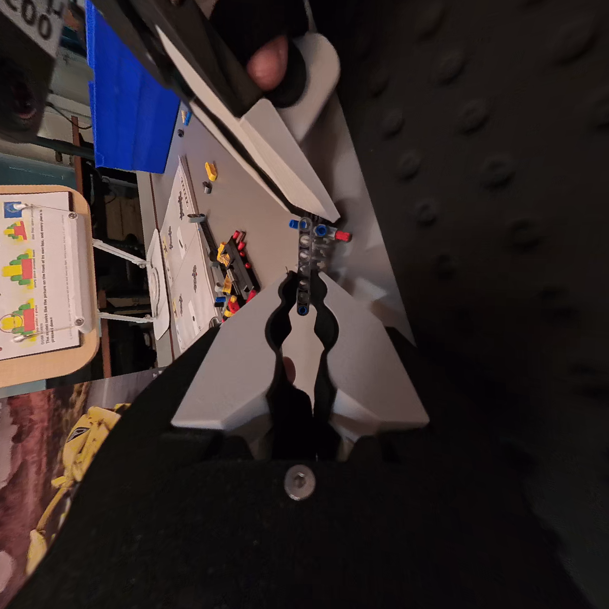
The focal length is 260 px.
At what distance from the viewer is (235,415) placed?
65mm

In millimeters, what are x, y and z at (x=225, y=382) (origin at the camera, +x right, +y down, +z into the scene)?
(-23, 23, 75)

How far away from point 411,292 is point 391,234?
1.08 inches

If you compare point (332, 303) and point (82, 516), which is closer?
point (82, 516)

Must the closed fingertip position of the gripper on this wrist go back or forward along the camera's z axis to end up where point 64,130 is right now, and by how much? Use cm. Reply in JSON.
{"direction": "forward", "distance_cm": 351.2}

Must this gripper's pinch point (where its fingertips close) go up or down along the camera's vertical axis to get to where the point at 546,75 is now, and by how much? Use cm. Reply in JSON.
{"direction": "up", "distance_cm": 4.9}

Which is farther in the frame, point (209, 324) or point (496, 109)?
point (209, 324)

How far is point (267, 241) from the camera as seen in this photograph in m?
0.224

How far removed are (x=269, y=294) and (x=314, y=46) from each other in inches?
4.40

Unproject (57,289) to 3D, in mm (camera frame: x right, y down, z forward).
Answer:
(-408, -25, 423)

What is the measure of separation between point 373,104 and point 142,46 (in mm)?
106

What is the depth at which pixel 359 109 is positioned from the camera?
120 millimetres

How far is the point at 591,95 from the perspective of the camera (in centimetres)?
6.5

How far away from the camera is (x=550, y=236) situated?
7.2 centimetres

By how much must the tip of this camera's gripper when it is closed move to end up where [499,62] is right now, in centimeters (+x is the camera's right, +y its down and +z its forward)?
(6.0, -6.0, -7.4)

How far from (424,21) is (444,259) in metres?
0.089

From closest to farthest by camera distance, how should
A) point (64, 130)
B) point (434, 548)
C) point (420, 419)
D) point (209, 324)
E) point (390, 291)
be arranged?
point (434, 548)
point (420, 419)
point (390, 291)
point (209, 324)
point (64, 130)

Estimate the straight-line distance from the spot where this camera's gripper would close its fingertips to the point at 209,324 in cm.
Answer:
18.9

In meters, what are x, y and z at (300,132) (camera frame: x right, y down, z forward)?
(-0.002, -0.081, 0.120)

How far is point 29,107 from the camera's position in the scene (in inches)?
4.80

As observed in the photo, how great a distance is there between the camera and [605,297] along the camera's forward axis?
0.213ft

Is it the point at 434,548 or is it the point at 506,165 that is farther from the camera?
the point at 506,165

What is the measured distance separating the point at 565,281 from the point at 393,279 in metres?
0.068

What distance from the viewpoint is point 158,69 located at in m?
0.126

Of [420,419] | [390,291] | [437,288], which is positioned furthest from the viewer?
[390,291]

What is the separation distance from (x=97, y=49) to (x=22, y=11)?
296 mm

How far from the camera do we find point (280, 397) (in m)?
0.072
